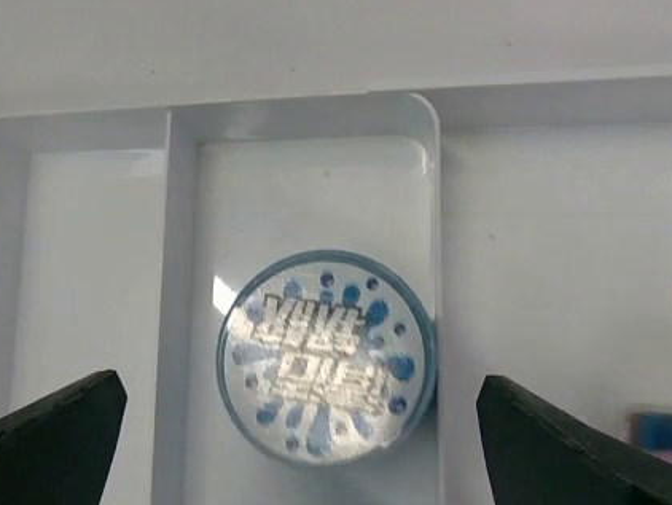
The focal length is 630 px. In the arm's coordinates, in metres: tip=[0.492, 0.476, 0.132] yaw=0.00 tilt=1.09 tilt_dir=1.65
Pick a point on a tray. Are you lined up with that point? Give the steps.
Tray: at (582, 227)
Spot straight below the gripper: (316, 398)
Offset right in the picture ≈ 0.095 m
Offset up in the picture ≈ 0.071 m
Picture right, in the arm's axes = (cos(yaw), sin(yaw)) = (cos(0.00), sin(0.00)) = (1.000, 0.000)
Picture up, in the arm's axes = (-sin(yaw), cos(yaw)) = (0.000, 1.000)
Move = offset right × picture right + offset up × picture up = 0.095 × (1.000, 0.000) + 0.071 × (0.000, 1.000) = (0.095, 0.071) m
Target = tip + move = (0.492, 0.476) + (0.095, 0.071) = (0.587, 0.547) m
Length of the move = √(0.095² + 0.071²) = 0.119 m
Lined up (within 0.02 m)? 0.119 ≥ 0.02, so no
